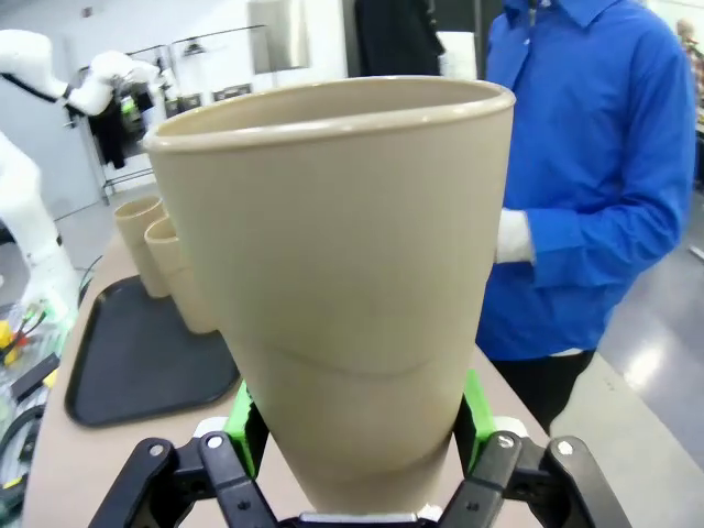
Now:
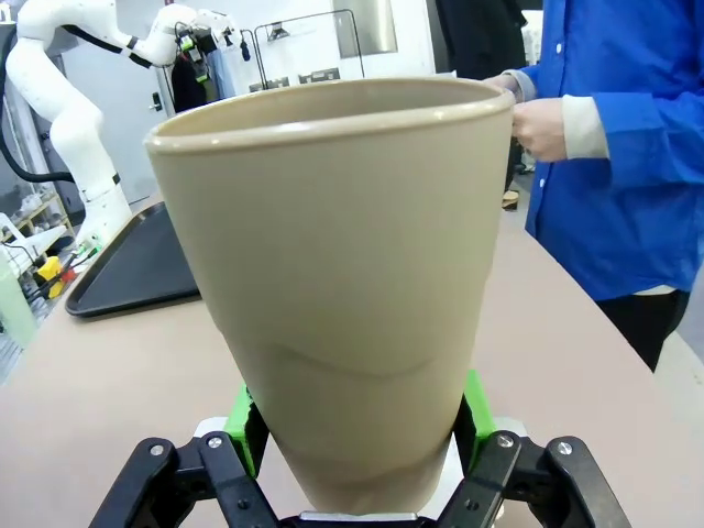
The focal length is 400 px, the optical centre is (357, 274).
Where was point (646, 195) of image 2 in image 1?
[562, 285]
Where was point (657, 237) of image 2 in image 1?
[569, 316]
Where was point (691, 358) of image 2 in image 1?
[601, 366]
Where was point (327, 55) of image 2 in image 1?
[238, 72]
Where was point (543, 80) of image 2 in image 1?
hidden
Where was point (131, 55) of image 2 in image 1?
[66, 106]
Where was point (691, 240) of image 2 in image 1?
[598, 316]
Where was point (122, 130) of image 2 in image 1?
[36, 149]
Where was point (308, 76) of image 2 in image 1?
[221, 92]
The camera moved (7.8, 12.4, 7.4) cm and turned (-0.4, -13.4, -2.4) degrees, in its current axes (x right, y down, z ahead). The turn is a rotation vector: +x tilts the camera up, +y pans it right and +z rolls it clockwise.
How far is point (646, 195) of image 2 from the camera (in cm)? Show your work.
Same point in image 1: (562, 285)
Lens distortion: too large to triangulate
Depth by eye ≈ 38.5 cm
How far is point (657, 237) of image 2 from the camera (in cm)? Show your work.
Same point in image 1: (569, 316)
Lens distortion: too large to triangulate
Depth by eye ≈ 39.6 cm
